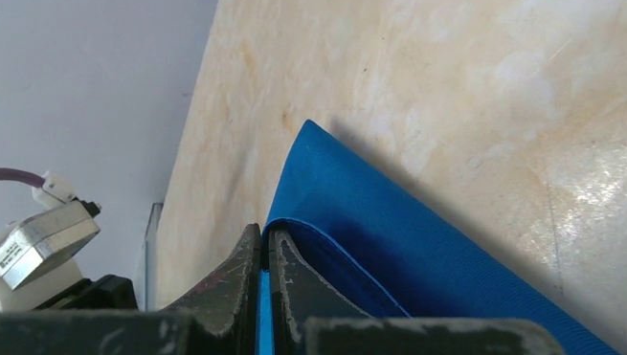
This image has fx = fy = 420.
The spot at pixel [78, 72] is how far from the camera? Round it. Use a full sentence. The distance between the lens and the spot at pixel [78, 72] is 46 centimetres.
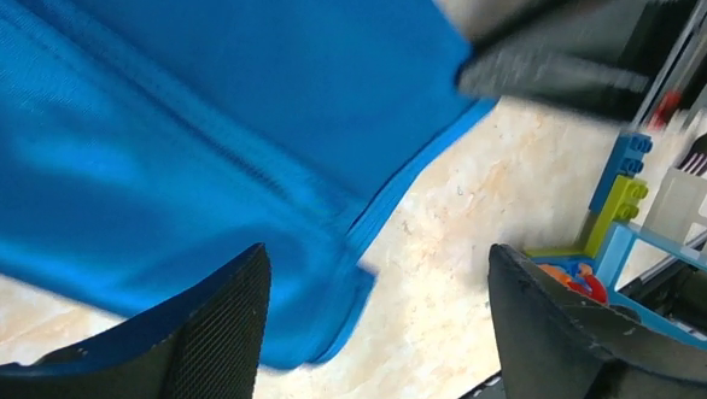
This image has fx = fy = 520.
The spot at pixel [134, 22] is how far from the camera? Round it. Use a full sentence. The distance between the lens and the spot at pixel [134, 22] is 16 centimetres.
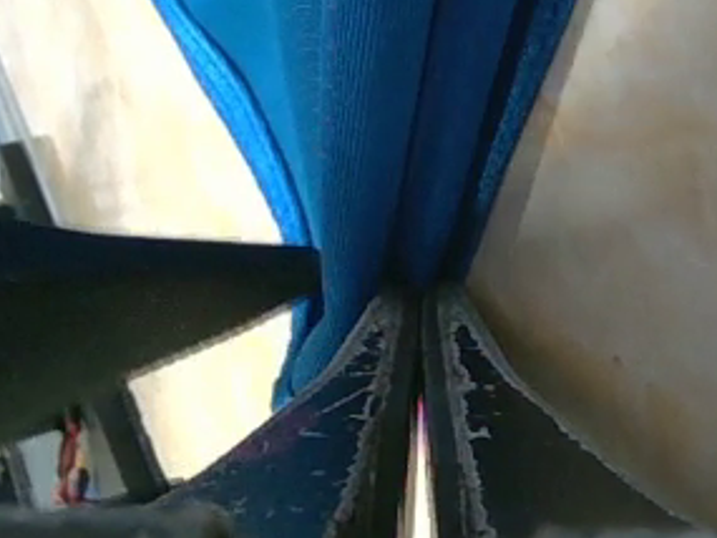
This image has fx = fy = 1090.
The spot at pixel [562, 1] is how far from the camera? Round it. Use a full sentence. The distance between the lens and the spot at pixel [562, 1] is 11 centimetres.
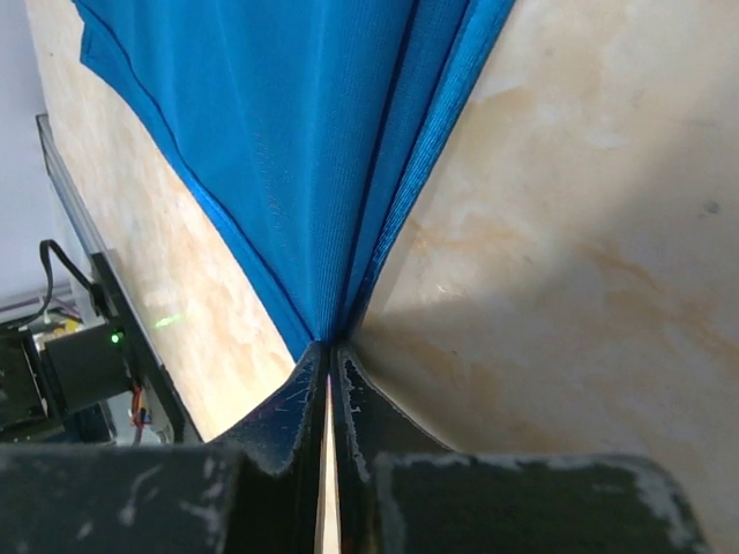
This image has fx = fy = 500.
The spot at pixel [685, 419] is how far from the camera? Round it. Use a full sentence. The distance between the lens and the spot at pixel [685, 419] is 8 centimetres.
